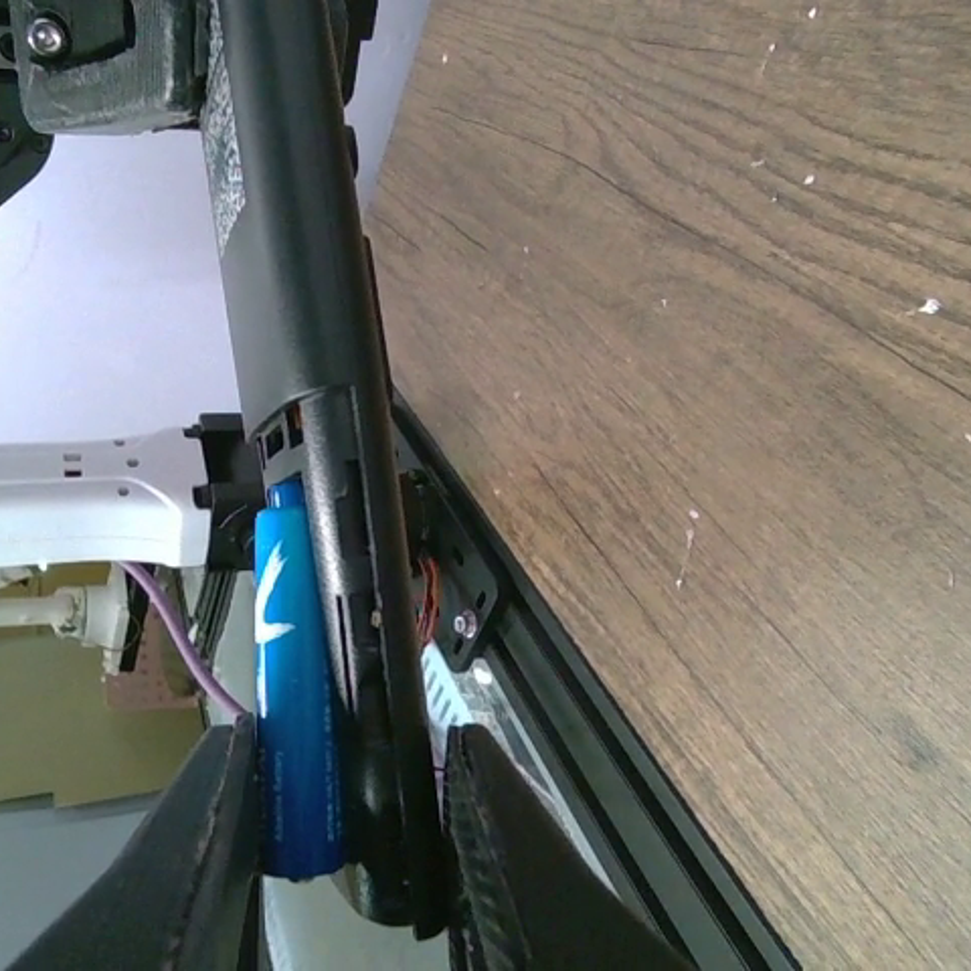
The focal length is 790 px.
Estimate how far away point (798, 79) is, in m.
0.286
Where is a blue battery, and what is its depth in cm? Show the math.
Position in the image: (304, 848)
Opposite edges: (288, 482), (305, 878)
Apparent size = √((305 − 288)² + (878 − 482)²) = 396 px
Actual size ≈ 4.5 cm
Distance = focal length × actual size / apparent size = 790 × 4.5 / 396 = 9.0 cm
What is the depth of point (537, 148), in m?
0.431
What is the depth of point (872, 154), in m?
0.259
